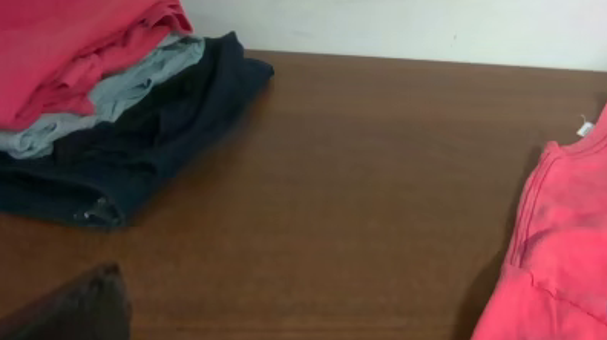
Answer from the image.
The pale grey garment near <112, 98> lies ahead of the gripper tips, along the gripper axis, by 29 cm.
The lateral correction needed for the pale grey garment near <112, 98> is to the left.
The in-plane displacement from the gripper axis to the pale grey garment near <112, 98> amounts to 21 cm to the left and 9 cm down.
